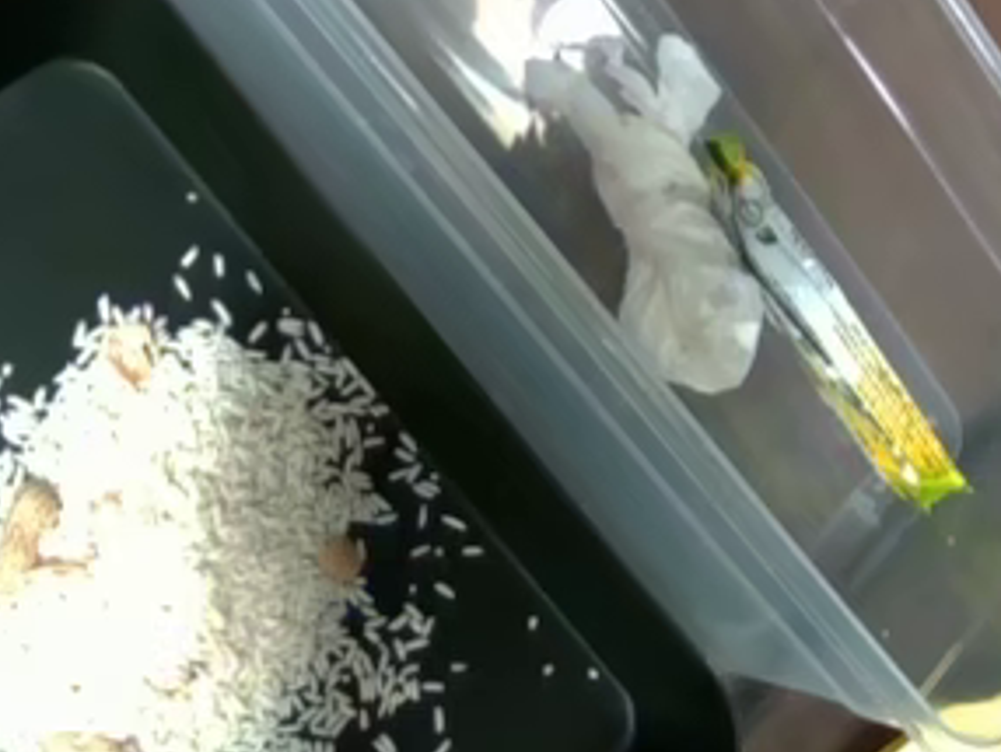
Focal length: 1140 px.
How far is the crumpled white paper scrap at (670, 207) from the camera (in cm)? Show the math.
Physical size: about 10.7 cm
Endpoints: (603, 39), (741, 383)
Apparent size = sqrt((741 - 603)^2 + (383 - 39)^2) = 371 px
Depth = focal length * physical size / apparent size = 1140 * 10.7 / 371 = 32.9 cm
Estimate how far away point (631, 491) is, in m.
0.27
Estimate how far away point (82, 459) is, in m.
0.28
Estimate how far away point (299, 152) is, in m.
0.27
